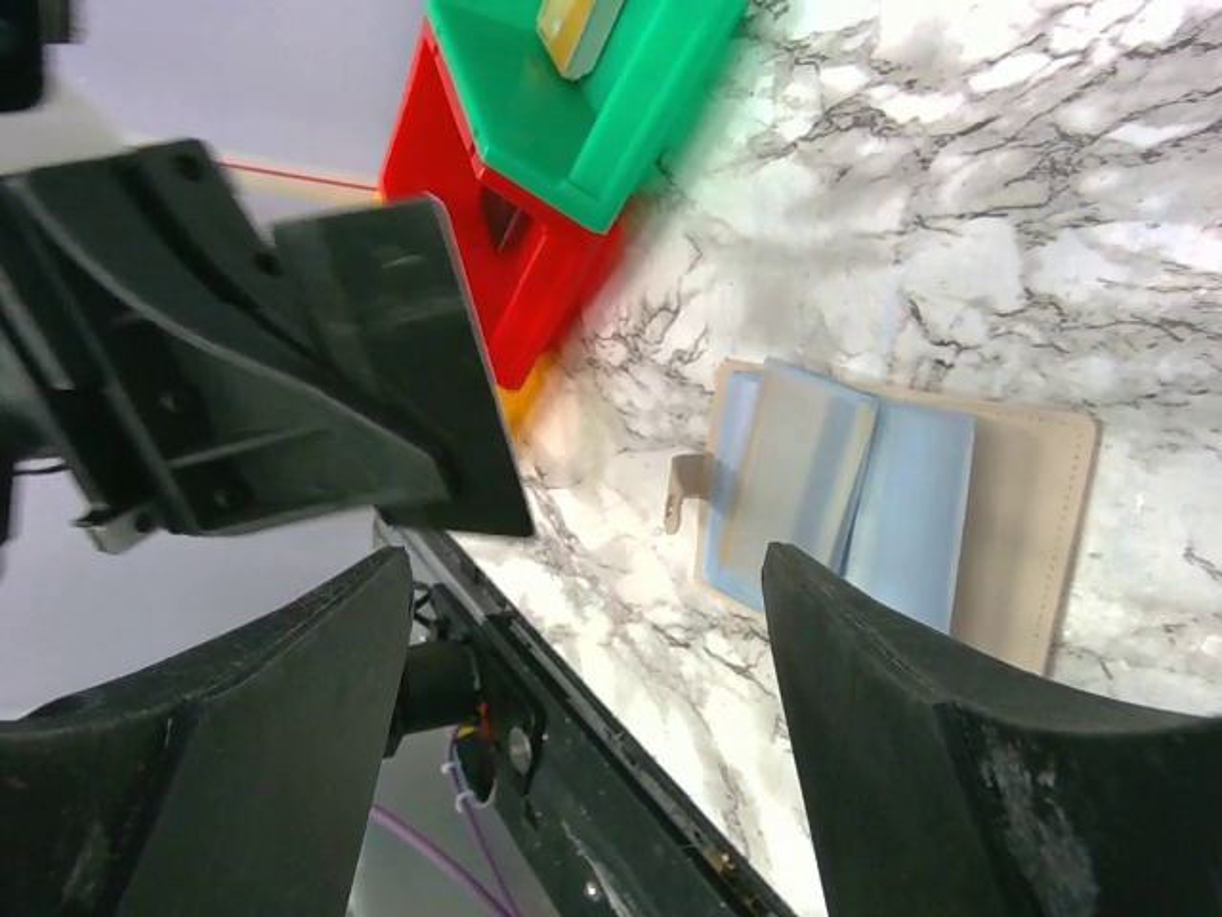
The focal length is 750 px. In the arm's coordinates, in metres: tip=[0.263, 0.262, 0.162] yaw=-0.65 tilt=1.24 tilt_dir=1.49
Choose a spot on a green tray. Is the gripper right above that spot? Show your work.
Green tray: pixel (621, 106)
Going straight down, the gripper lands at: (999, 535)
Offset right in the image ≈ -0.132 m
Offset up in the image ≈ 0.182 m
Image right, in the arm's axes = (cos(yaw), sin(yaw)) = (cos(-0.65), sin(-0.65)) = (0.796, -0.605)
Image up, in the arm's axes = (-sin(yaw), cos(yaw)) = (0.605, 0.796)
Move = offset right · image right + offset up · image up = -0.132 · (0.796, -0.605) + 0.182 · (0.605, 0.796) = (0.005, 0.225) m
New position = tip + move = (0.263, 0.262) + (0.005, 0.225) = (0.268, 0.487) m
Length of the move = √(0.005² + 0.225²) = 0.225 m
Lined up (within 0.02 m)? 0.225 ≥ 0.02, so no
